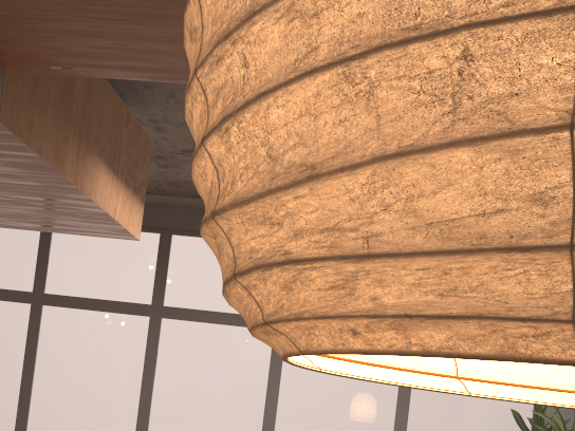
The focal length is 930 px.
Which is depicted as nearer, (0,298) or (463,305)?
(463,305)

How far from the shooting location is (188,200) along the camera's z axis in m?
7.71

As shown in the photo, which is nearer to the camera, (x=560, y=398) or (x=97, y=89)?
(x=560, y=398)

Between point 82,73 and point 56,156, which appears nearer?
point 82,73

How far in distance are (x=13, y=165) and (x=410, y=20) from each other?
149 inches

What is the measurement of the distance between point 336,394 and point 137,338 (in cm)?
167

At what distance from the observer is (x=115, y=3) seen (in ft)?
8.66

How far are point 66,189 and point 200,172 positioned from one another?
155 inches

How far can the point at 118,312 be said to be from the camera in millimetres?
7535

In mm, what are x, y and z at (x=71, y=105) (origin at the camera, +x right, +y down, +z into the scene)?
(-910, -462, 3988)

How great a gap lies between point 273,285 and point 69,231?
16.8ft

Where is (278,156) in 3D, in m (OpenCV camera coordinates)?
(0.00, -0.02, 0.30)

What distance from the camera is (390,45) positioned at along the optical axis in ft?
0.84

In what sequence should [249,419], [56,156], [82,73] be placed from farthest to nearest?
[249,419] → [56,156] → [82,73]

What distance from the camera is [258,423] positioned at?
286 inches

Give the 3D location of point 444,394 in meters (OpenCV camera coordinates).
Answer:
(1.22, 1.38, 7.22)

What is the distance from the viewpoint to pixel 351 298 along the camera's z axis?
285mm

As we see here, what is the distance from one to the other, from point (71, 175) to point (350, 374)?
3.70 meters

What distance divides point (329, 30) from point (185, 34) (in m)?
0.13

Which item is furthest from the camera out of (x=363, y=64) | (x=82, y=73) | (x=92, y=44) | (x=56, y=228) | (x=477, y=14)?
(x=56, y=228)

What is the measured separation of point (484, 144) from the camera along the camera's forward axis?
24 centimetres

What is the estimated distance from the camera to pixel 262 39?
0.98ft

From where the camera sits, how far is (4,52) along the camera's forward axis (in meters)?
3.09
